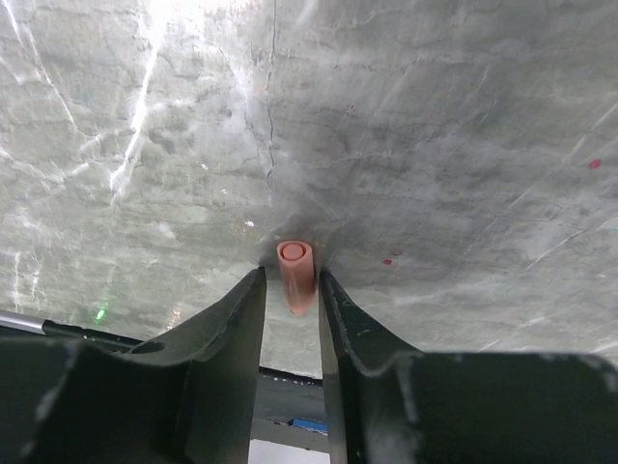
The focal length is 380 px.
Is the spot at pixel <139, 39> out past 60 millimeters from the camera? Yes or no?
yes
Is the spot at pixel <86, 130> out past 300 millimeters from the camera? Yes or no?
no
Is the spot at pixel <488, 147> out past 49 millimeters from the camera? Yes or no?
yes
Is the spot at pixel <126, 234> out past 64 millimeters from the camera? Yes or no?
yes
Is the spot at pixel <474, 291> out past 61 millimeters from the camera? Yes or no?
yes
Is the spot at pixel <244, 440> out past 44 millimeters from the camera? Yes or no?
yes
